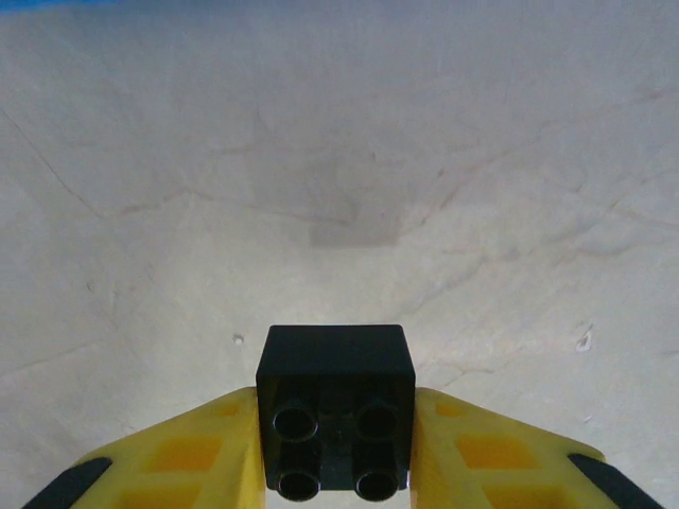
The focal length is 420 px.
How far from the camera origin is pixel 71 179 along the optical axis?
0.495ft

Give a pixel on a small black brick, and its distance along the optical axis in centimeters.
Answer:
(335, 366), 8.3 centimeters

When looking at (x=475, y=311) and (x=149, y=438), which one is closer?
(x=149, y=438)

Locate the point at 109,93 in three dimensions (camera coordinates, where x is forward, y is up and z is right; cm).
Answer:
(14.4, 5.7, -7.8)

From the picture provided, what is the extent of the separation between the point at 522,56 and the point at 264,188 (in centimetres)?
9.9

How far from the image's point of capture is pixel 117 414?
0.173 meters

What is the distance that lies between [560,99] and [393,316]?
0.319ft

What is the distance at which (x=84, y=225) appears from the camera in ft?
0.508

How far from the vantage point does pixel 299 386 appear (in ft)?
0.268

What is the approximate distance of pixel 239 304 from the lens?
161 millimetres

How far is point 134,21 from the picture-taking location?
0.139 meters

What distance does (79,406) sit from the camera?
17.2cm

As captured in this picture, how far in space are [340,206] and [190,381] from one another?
0.094 m

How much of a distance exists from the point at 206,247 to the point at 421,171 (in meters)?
0.084

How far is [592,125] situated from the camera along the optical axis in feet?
0.473

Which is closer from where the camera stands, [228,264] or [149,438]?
[149,438]

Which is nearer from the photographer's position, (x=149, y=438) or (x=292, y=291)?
(x=149, y=438)

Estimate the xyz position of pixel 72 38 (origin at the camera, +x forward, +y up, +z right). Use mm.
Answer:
(140, 74, -89)
